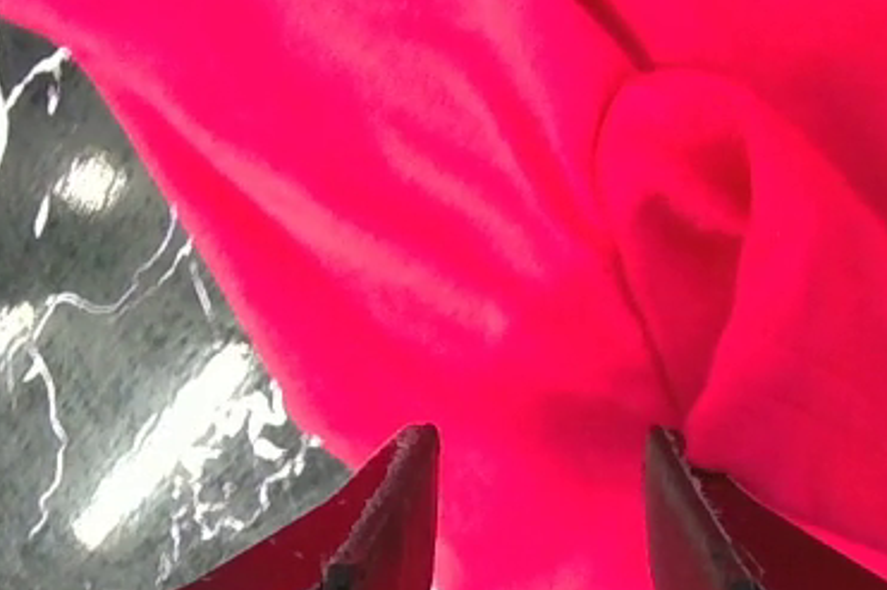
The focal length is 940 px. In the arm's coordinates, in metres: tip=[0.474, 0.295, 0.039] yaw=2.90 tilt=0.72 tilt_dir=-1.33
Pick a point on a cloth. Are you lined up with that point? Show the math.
Cloth: at (536, 447)
Where the gripper would land if lowered straight down: (570, 419)
Error right in the picture ≈ -0.007 m
Error up in the picture ≈ -0.006 m
Picture right, in the arm's axes = (cos(yaw), sin(yaw)) = (cos(2.90), sin(2.90)) = (-0.971, 0.239)
Picture up, in the arm's axes = (-sin(yaw), cos(yaw)) = (-0.239, -0.971)
Move = error right * picture right + error up * picture up = -0.007 * (-0.971, 0.239) + (-0.006) * (-0.239, -0.971) = (0.008, 0.004) m
New position = tip + move = (0.474, 0.295) + (0.008, 0.004) = (0.482, 0.299) m
Length of the move = sqrt(0.008^2 + 0.004^2) = 0.009 m
Lined up (within 0.02 m)? 0.009 < 0.02, so yes
